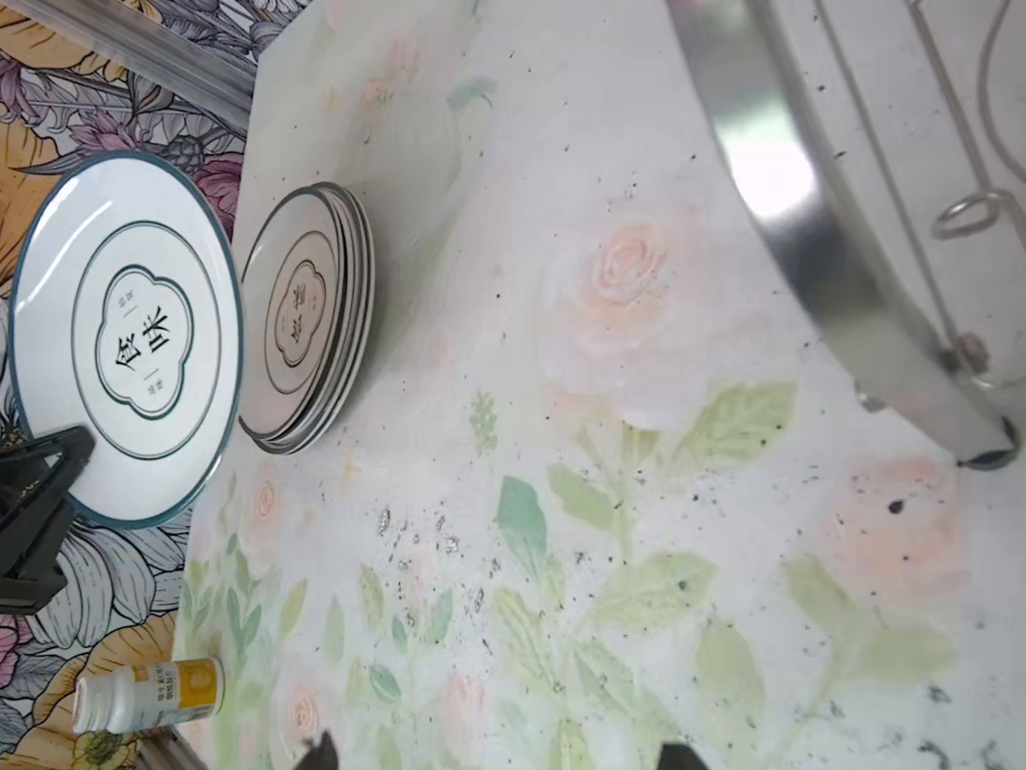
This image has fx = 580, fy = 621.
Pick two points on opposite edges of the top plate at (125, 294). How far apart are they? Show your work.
Actual size ≈ 18.1 cm
Edge pixels: (100, 158), (155, 524)
Apparent size = √((155 - 100)² + (524 - 158)²) = 370 px
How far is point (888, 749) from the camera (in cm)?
18.4
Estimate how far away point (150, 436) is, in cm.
31.2
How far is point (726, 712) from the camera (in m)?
0.22
